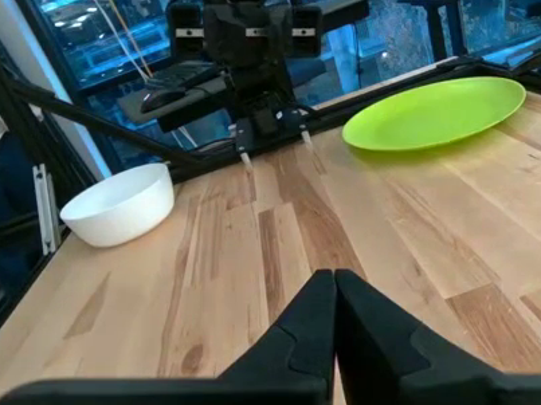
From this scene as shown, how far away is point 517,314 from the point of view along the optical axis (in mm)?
275

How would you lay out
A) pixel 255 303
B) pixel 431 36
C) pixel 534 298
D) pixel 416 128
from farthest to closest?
pixel 431 36, pixel 416 128, pixel 255 303, pixel 534 298

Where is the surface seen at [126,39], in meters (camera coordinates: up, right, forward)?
(1.386, -1.214, 3.793)

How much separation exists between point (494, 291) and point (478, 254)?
47 mm

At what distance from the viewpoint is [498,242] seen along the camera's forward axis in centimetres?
34.4

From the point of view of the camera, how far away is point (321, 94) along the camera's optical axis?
3876 millimetres

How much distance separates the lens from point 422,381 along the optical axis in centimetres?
5.4

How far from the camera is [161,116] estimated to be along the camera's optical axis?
1140 mm

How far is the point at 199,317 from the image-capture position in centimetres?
39.7

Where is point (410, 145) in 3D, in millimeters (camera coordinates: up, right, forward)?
(71, 175, 533)

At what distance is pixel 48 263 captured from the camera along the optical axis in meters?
0.64

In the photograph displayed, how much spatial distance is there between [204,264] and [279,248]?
0.09 metres

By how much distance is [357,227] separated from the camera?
441 mm

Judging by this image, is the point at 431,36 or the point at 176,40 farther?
the point at 431,36

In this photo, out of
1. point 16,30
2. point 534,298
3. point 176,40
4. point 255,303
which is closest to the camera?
point 534,298

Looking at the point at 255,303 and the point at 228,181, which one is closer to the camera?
the point at 255,303

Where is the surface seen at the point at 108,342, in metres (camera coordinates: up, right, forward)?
(-0.131, -0.151, 0.411)

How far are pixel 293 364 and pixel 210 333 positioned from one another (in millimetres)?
328

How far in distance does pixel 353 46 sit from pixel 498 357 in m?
3.76

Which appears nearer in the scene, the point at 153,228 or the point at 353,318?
the point at 353,318

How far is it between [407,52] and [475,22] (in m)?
0.60

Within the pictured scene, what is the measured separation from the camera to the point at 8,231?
80.1 centimetres

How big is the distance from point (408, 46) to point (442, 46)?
103.9 cm
